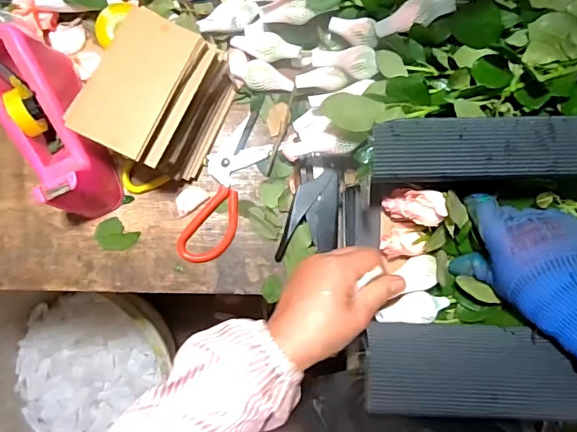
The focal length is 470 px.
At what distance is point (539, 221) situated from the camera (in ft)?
1.289

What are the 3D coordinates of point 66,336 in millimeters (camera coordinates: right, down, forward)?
(-584, 316, 1225)

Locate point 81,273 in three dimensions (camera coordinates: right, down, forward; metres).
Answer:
(-0.250, 0.069, 0.563)

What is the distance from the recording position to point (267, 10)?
0.517 m

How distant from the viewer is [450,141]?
0.388 m

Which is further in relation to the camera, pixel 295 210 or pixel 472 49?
pixel 295 210

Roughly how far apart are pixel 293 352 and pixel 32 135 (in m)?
0.357

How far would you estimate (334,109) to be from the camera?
449 millimetres

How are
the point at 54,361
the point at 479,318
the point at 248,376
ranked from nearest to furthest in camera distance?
the point at 248,376, the point at 479,318, the point at 54,361

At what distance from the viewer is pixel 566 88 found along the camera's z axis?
458 millimetres

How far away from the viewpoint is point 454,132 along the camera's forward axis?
38.7 centimetres

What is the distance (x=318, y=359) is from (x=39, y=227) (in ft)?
1.273

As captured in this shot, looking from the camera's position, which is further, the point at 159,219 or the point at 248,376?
the point at 159,219

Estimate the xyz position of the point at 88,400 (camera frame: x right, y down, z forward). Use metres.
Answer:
(-0.507, 0.467, 1.180)

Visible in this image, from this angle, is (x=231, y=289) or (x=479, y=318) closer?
(x=479, y=318)

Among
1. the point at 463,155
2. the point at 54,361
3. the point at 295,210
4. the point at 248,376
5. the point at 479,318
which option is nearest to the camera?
the point at 248,376

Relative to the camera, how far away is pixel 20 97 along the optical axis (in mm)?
483

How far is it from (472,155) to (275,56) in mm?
272

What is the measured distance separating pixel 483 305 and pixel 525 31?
27.5 centimetres

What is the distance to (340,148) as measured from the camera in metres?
0.484

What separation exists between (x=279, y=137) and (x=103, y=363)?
905 millimetres

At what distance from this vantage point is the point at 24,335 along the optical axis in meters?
1.248

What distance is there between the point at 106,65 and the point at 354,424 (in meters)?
0.412
